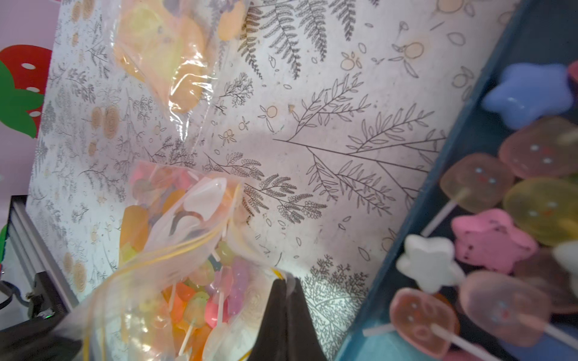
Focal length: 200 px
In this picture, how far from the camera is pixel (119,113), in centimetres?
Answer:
about 24.1 cm
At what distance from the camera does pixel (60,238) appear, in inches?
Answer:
about 12.2 in
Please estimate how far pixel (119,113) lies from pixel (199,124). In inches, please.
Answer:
about 5.5 in
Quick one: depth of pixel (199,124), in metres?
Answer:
about 0.178 m
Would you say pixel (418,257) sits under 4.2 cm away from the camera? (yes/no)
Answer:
no
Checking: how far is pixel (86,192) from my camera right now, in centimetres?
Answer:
about 27.3 cm
